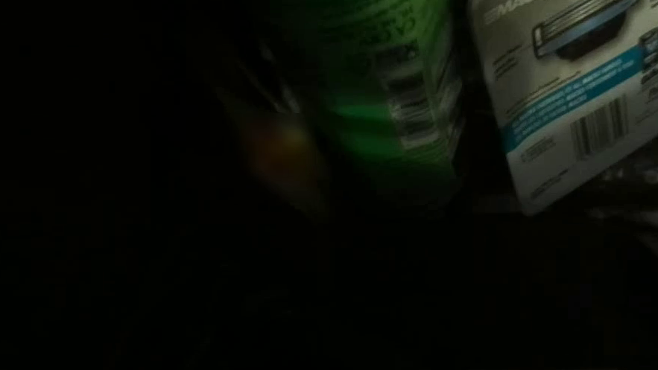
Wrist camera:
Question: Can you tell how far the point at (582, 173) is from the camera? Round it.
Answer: 24 cm

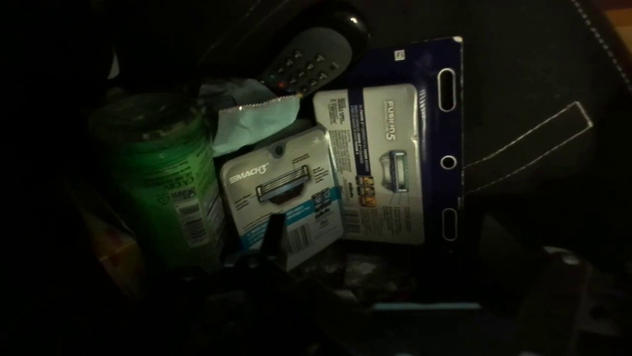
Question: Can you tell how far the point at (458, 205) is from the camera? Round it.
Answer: 31 cm

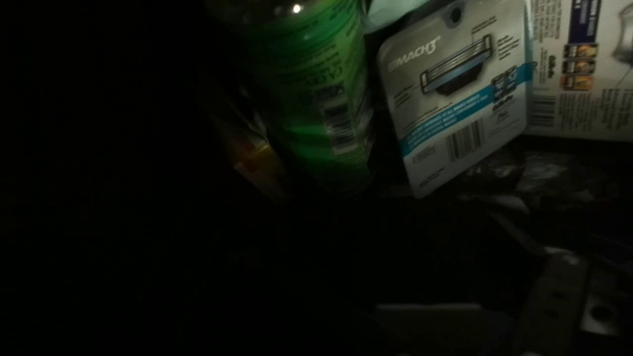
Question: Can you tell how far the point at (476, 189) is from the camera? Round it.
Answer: 28 cm

